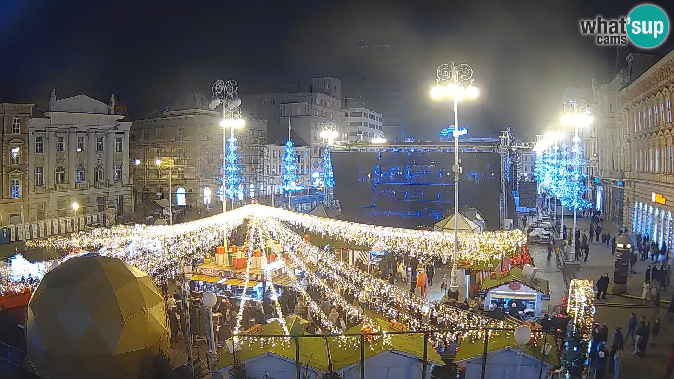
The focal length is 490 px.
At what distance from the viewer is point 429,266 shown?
18375 millimetres

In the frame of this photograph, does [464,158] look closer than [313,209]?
No

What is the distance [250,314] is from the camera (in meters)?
13.3

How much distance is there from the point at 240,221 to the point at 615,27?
19188 millimetres

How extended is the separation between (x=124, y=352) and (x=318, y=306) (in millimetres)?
5247

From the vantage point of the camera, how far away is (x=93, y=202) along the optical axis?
37.7 metres

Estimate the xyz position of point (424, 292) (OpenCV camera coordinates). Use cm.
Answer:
(274, 323, 1534)

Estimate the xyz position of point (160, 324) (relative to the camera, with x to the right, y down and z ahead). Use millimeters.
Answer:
(-3625, 2773, 10023)

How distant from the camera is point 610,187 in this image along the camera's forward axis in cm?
3772

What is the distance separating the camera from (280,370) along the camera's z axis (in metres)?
9.01

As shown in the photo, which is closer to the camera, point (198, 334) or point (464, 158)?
point (198, 334)

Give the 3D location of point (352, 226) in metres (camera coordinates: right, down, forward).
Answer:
(0.56, 1.32, 17.38)

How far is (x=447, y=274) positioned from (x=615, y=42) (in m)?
14.8

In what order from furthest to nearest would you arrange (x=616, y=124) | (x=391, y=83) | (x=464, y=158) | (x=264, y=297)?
1. (x=391, y=83)
2. (x=616, y=124)
3. (x=464, y=158)
4. (x=264, y=297)

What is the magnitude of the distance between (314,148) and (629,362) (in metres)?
54.7

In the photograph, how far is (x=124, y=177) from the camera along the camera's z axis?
133ft

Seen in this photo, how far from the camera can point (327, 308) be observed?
1290 centimetres

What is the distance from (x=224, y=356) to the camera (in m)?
9.29

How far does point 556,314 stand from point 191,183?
38.0m

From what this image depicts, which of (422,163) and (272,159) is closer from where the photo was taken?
(422,163)

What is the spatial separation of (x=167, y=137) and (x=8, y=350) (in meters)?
38.5

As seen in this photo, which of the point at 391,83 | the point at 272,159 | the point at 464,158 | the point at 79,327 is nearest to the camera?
the point at 79,327

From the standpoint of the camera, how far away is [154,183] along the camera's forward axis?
156ft
